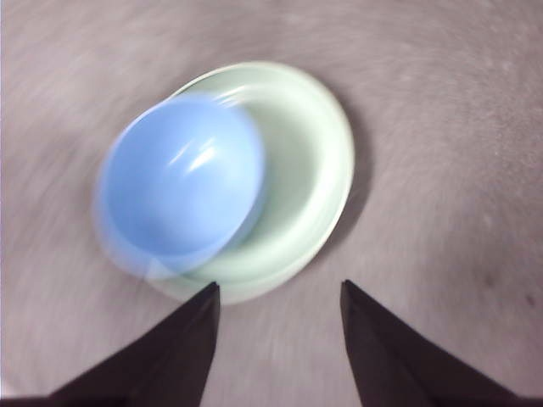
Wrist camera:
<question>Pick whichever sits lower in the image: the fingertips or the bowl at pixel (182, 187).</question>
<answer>the fingertips</answer>
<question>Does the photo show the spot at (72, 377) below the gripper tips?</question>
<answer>yes</answer>
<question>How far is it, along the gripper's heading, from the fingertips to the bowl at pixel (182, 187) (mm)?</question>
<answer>213 mm</answer>
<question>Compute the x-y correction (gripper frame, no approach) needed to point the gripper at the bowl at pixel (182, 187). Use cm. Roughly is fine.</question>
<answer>left: 8 cm; down: 4 cm</answer>
